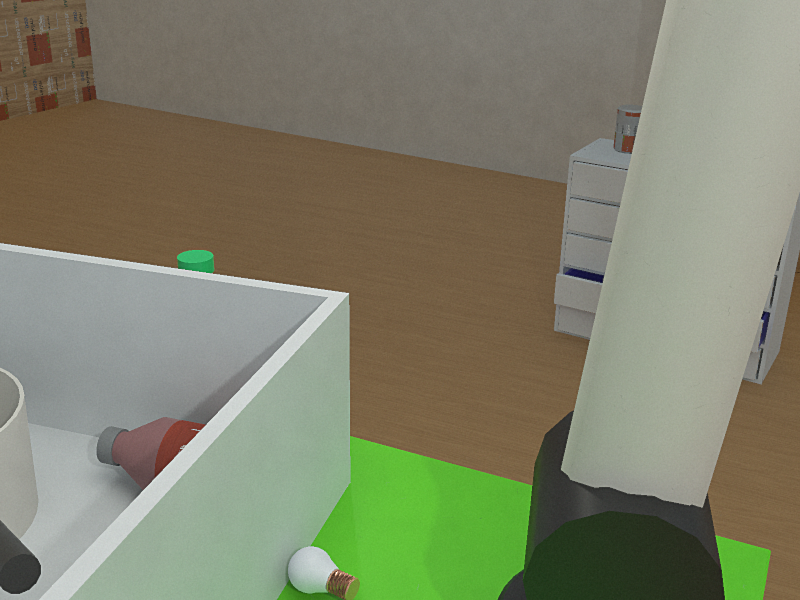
Out of the point at (636,53) and the point at (332,385), which is closer in? the point at (332,385)
Measure how far the bulb at (320,574) and the point at (88,355) are from each other. Measure in centimeters. 29.5 centimetres
Need to know if the bulb at (320,574) is further from the camera than the point at (366,3). True or false? false
